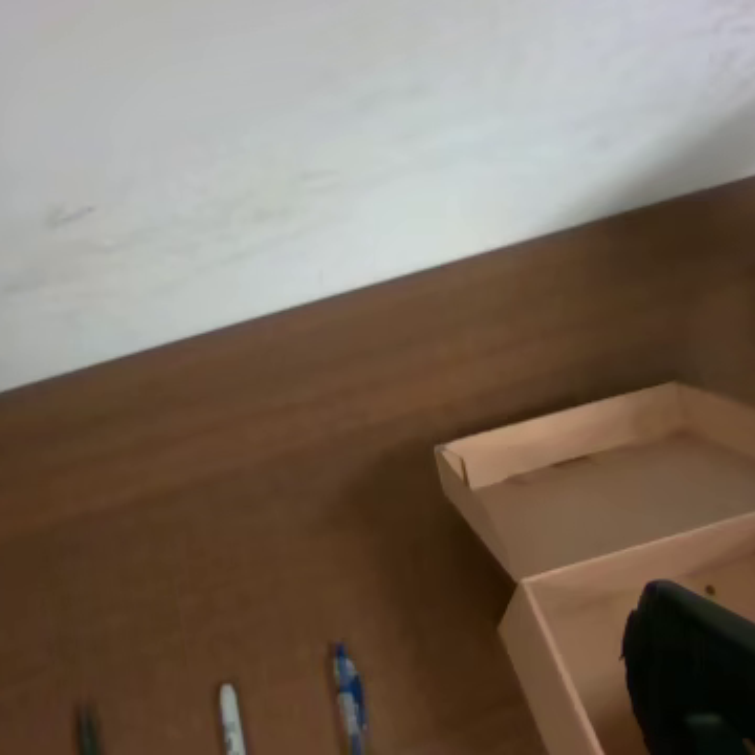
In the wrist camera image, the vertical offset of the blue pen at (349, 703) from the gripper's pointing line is 321 mm down.
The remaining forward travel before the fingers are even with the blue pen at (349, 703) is 240 mm.
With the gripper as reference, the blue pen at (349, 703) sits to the right.
